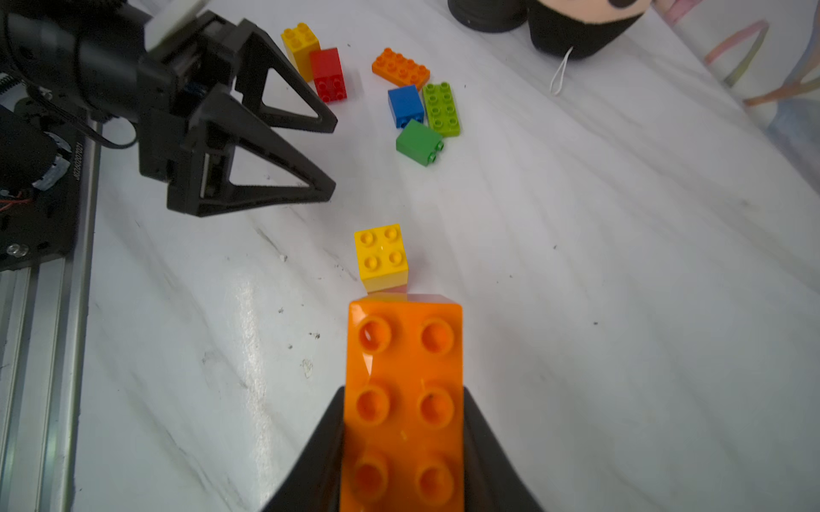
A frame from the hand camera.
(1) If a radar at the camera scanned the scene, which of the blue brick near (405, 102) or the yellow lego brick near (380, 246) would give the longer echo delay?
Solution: the blue brick
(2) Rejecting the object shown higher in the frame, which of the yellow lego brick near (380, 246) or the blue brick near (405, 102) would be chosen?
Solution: the yellow lego brick
